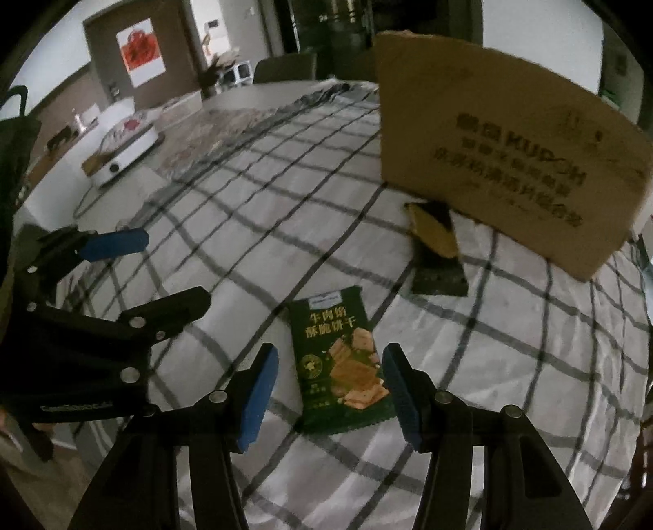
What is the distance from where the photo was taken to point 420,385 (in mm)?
82

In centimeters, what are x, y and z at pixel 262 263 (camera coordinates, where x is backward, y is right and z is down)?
(-19.2, -5.3, -1.4)

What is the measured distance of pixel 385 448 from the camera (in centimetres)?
11.0

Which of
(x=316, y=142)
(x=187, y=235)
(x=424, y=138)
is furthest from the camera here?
(x=316, y=142)

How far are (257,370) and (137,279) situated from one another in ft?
0.688

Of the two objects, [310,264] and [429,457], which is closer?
[429,457]

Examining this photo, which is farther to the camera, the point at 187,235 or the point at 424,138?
the point at 187,235

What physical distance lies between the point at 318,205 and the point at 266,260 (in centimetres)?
7.2

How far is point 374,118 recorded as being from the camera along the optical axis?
344 mm

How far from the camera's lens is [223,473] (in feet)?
0.145

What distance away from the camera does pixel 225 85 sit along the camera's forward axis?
1.570 metres

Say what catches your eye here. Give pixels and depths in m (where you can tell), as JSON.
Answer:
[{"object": "green cracker packet", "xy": [341, 363], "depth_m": 0.131}, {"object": "cardboard box", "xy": [502, 135], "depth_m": 0.118}, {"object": "white appliance", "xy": [123, 151]}]

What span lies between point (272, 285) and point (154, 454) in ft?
0.466

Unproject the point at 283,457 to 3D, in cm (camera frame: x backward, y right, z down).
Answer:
(-11.2, -2.6, 9.7)

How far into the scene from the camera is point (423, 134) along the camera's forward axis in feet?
0.532

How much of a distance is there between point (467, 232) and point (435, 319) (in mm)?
88

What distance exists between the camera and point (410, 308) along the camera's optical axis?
0.156 m

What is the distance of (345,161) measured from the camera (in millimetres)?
265
